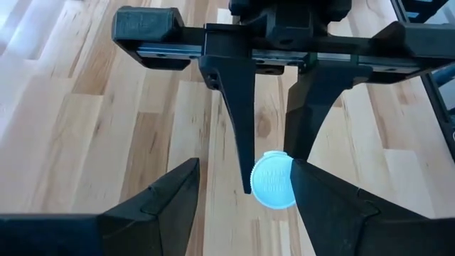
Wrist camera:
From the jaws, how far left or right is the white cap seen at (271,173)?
1.2cm right
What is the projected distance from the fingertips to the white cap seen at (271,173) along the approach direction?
Approximately 1.1cm
